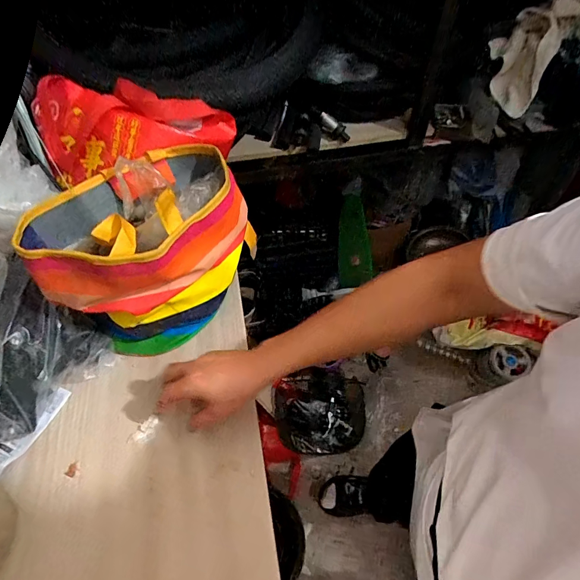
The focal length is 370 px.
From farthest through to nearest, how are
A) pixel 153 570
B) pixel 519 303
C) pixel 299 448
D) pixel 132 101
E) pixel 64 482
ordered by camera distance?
pixel 299 448 → pixel 132 101 → pixel 64 482 → pixel 153 570 → pixel 519 303

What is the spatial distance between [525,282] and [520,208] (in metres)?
1.68

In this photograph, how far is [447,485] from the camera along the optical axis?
0.36m

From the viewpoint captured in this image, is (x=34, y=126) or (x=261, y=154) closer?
(x=34, y=126)

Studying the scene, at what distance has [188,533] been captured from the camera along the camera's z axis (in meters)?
0.46

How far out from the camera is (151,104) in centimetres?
54.5

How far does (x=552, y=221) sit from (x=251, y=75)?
66.2cm

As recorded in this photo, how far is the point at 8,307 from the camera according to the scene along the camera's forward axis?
484mm

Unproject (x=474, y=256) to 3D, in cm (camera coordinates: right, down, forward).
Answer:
(19.2, -3.5, 37.8)

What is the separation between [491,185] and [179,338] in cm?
144.3

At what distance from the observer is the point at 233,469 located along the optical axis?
1.624 ft

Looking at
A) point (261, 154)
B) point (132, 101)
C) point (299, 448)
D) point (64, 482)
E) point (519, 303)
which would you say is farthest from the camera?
point (299, 448)

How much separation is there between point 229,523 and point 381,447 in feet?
3.22

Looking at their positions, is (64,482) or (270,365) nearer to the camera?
(270,365)

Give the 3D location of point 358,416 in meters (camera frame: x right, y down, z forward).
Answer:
(0.253, 0.469, 1.349)

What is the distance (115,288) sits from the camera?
1.489 ft

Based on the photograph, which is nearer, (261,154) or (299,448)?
(261,154)

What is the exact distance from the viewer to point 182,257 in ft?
1.51

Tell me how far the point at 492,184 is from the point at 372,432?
1102 mm

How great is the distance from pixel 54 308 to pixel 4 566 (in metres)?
0.31

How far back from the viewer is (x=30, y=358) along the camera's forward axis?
1.655ft

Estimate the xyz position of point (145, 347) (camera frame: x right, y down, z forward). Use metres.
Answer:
(-0.230, 0.092, 0.588)

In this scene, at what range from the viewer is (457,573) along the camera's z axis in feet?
1.02
